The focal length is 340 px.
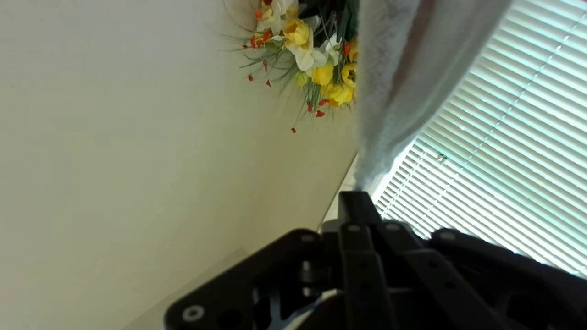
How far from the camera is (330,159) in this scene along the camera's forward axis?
1.008 metres

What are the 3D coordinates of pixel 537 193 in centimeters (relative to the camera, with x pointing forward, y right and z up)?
(72.6, 52.1, -5.7)

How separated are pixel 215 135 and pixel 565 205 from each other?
0.826 metres

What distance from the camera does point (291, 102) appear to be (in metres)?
1.007

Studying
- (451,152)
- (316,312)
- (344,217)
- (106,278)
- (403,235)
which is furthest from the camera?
(106,278)

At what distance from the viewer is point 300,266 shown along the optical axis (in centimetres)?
11.3

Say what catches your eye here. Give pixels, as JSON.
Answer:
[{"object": "pinched towel", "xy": [385, 92]}]

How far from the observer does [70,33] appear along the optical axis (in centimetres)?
53.3

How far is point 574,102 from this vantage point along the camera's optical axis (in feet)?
2.060

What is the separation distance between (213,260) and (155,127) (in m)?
0.734

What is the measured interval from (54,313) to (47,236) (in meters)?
0.286

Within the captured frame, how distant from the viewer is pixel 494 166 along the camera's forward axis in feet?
2.479

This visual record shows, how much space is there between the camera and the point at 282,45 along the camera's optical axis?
781 mm

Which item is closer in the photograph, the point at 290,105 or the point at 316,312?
the point at 316,312

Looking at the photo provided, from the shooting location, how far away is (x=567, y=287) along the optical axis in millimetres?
93

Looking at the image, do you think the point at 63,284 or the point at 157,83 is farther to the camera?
the point at 63,284

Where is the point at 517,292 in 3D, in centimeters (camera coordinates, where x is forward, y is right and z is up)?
(10.0, 6.6, -3.7)

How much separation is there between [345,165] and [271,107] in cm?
27.7
